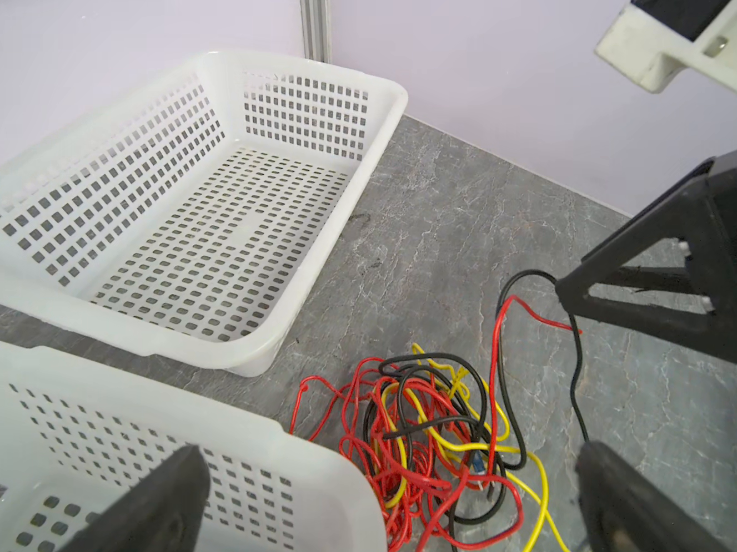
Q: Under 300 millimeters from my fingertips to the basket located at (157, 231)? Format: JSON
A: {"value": false}
